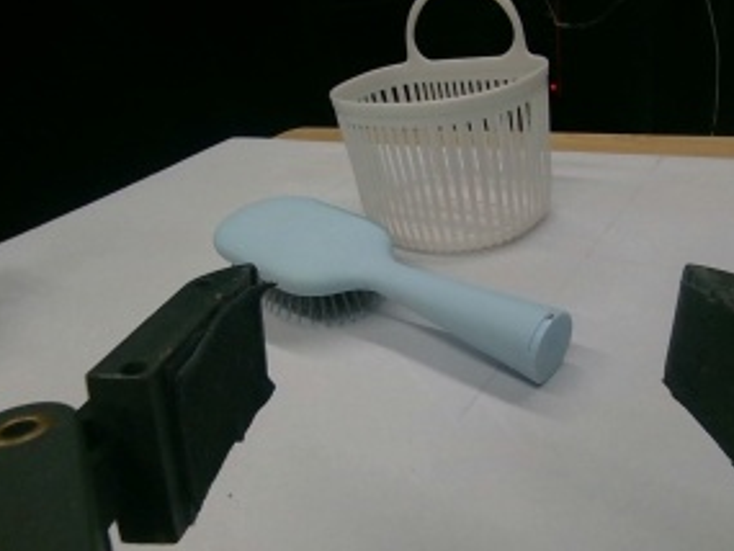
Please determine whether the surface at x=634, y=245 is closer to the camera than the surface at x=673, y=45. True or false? True.
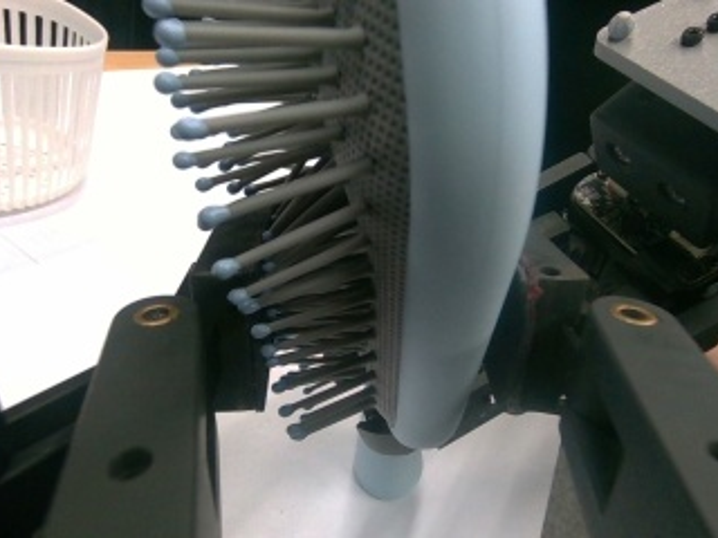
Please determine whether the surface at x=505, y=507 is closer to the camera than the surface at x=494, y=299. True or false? False.
